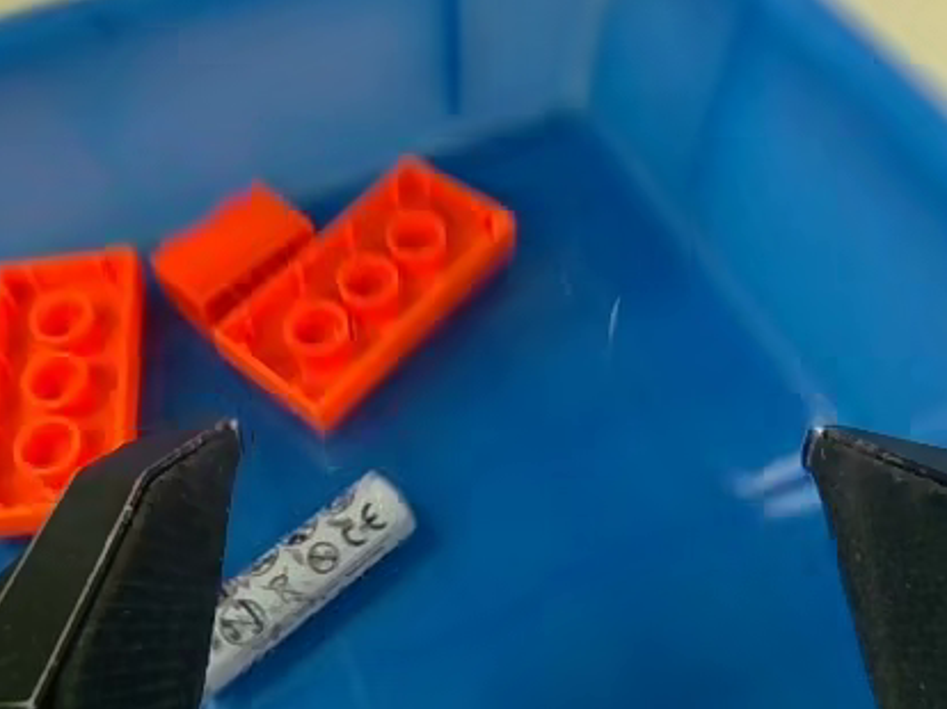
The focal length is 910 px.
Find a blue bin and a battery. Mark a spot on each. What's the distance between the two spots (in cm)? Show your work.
Blue bin: at (627, 30), depth ≈ 19.6 cm
Battery: at (300, 577), depth ≈ 15.9 cm
Difference across the image ≈ 13.1 cm
Depth difference = 19.6 - 15.9 = 3.7 cm
Total distance = √(difference across the image² + depth difference²) = √(13.1² + 3.7²) = 13.6 cm
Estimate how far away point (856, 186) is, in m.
0.149
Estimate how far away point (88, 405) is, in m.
0.180
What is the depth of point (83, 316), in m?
0.190
